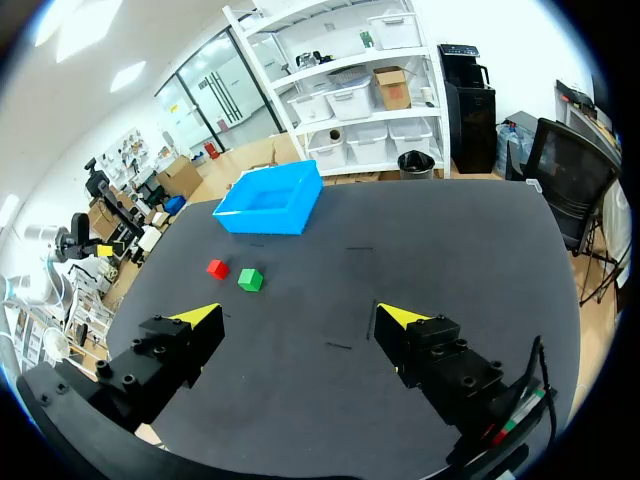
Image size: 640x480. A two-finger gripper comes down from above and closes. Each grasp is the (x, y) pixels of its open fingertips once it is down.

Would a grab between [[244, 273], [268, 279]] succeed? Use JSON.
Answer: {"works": true}

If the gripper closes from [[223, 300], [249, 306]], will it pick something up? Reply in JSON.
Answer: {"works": false, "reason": "misses"}

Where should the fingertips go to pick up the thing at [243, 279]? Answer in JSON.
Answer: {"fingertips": [[241, 298], [253, 267]]}

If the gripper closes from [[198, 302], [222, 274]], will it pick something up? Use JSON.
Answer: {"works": false, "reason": "finger_hits_object"}

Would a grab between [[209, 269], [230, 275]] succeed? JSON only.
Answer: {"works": true}

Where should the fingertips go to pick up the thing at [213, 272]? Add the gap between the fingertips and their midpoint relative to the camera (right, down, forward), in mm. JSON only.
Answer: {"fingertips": [[211, 281], [228, 261]], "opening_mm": 57, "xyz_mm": [-188, 81, 423]}

